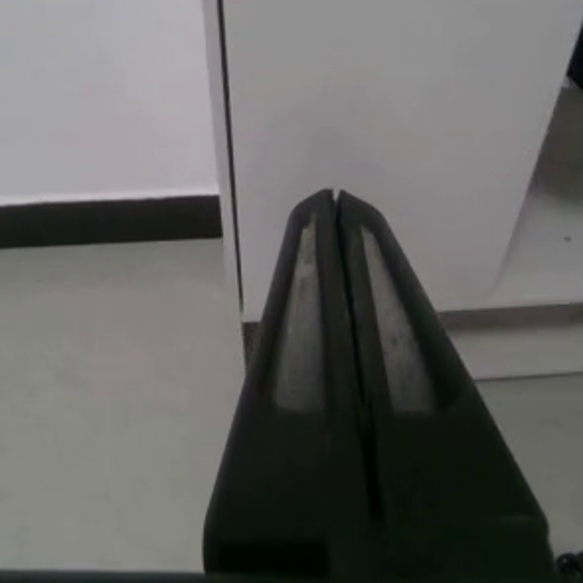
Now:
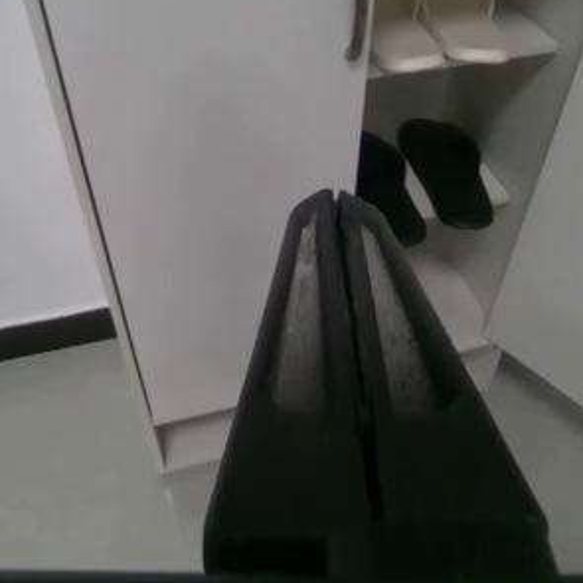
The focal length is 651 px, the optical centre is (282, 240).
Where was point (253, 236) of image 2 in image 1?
[439, 16]
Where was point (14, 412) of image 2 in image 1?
[81, 301]
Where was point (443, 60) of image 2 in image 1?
out of view
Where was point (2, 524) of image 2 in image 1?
[45, 424]
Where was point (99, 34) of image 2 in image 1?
out of view
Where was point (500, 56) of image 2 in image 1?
out of view
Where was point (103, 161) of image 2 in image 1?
out of view
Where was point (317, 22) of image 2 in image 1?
out of view
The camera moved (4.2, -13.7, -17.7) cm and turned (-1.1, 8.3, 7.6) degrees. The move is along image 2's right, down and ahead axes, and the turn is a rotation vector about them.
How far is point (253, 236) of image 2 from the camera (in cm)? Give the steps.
Same point in image 1: (439, 16)
Lens distortion: small
Corrected for the turn = (439, 16) rotated by (1.1, -8.3, -7.6) degrees = (312, -6)
Shift in y = -6 − 236 = -242 px
Pixels from centre = -6 − 240 = -246 px
Depth = (focal length × move down − pixels from centre × move ahead) / shift = (651 × (-13.7) − (-246) × (-17.7)) / (-242) = (-8918.7 − 4354.2) / (-242) = -13272.9 / (-242) = 54.8 cm
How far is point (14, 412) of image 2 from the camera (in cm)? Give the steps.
Same point in image 1: (81, 301)
Lens distortion: small
Corrected for the turn = (81, 301) rotated by (1.1, -8.3, -7.6) degrees = (-17, 325)
Shift in y = 325 − 412 = -87 px
Pixels from centre = 325 − 240 = 85 px
Depth = (focal length × move down − pixels from centre × move ahead) / shift = (651 × (-13.7) − 85 × (-17.7)) / (-87) = (-8918.7 − (-1504.5)) / (-87) = -7414.2 / (-87) = 85.2 cm
